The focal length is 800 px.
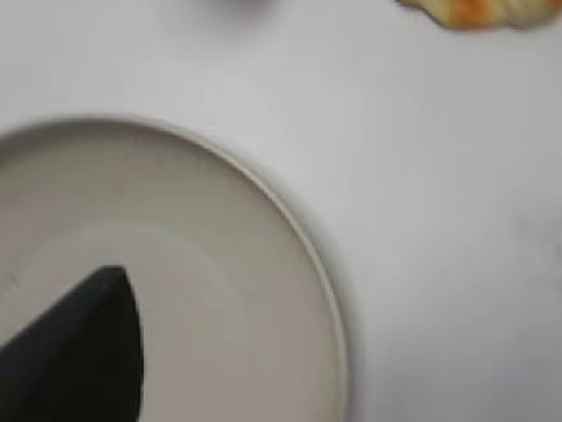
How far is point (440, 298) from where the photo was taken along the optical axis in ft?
1.132

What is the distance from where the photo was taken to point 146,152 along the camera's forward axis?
351 millimetres

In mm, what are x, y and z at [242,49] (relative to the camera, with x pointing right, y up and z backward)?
(-17, 72, -361)

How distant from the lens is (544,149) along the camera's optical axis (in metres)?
0.336

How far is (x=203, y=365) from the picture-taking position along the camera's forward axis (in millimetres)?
355

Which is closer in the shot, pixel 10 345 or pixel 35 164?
pixel 10 345

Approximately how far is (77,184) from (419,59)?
0.158m

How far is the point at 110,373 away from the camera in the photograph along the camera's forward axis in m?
0.111

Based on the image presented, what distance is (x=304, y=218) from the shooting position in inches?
13.97

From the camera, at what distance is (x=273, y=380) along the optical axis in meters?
0.347

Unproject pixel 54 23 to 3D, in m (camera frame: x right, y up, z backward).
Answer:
(-0.103, 0.086, -0.377)

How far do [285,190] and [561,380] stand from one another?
0.144 meters

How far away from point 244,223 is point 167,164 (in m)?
0.042

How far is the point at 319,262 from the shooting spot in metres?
0.318

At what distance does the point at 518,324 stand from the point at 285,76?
149 millimetres

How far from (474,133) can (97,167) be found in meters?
0.164

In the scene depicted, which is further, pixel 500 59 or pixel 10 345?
pixel 500 59

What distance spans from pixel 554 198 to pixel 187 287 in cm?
16.3

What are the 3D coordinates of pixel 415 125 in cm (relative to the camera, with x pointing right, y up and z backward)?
(5.9, 3.8, -34.7)

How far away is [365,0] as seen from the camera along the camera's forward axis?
1.150 ft
